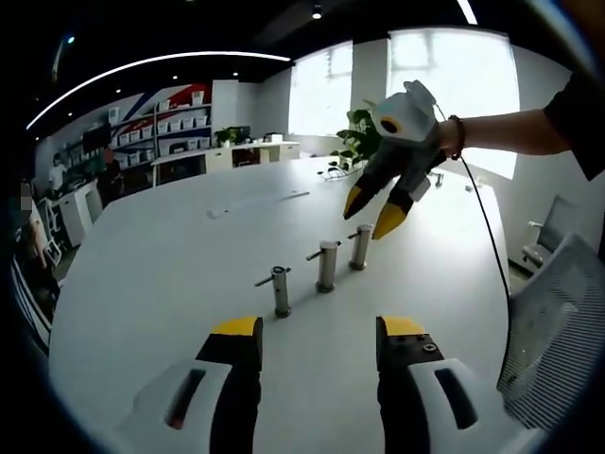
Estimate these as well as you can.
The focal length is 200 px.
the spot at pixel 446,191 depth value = 80.2 centimeters
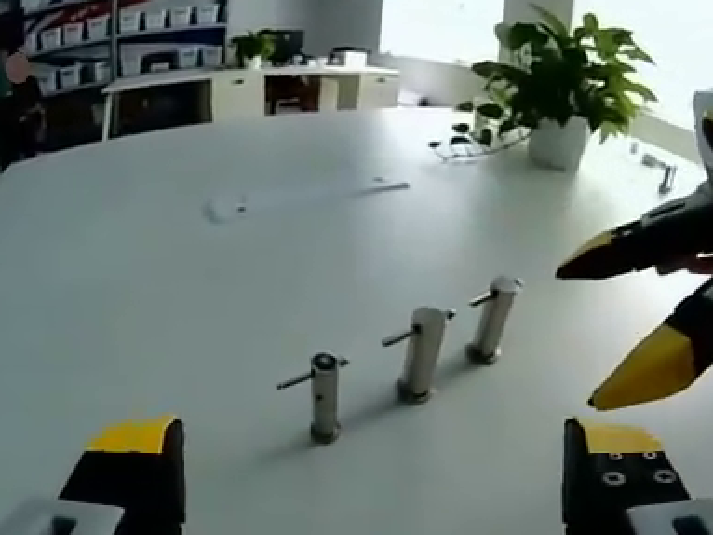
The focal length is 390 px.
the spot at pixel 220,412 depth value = 22.7 centimeters
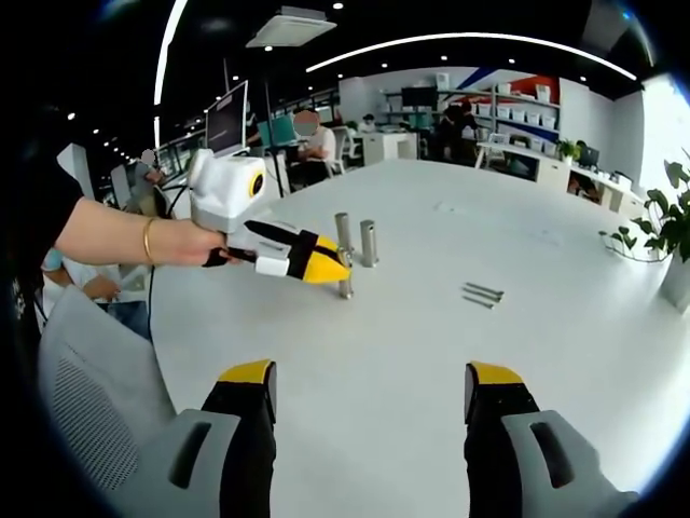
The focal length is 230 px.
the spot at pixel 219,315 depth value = 26.0 centimeters
